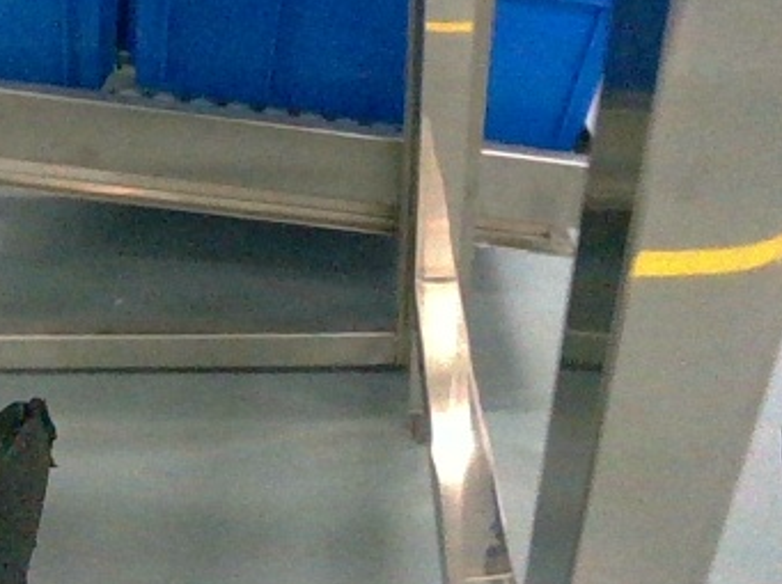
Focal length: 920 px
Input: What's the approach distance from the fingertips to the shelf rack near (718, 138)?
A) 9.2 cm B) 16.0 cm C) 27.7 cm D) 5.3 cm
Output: A)
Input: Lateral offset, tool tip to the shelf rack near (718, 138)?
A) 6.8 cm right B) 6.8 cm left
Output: A)
